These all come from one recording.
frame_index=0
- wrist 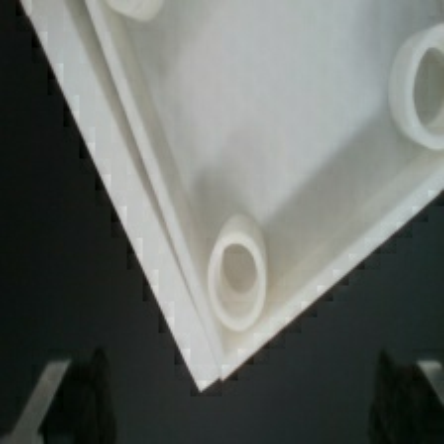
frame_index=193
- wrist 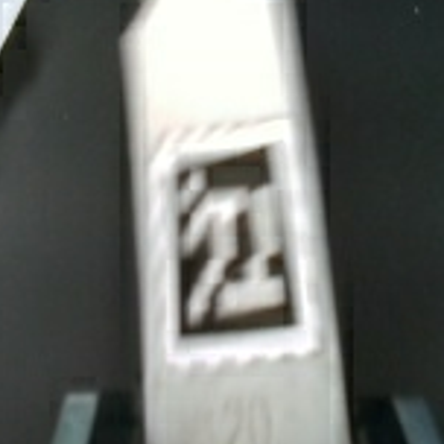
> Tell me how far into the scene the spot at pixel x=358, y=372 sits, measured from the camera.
0.102 m
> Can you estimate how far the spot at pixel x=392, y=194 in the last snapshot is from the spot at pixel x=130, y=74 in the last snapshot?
0.074 m
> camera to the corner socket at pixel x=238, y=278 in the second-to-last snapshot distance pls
0.195 m
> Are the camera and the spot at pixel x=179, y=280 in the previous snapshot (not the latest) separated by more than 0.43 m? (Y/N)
N
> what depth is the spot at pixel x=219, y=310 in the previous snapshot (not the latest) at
0.176 m
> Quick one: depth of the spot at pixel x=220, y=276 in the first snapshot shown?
0.185 m
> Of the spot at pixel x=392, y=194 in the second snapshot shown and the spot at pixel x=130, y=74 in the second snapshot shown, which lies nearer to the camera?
the spot at pixel x=392, y=194 in the second snapshot shown
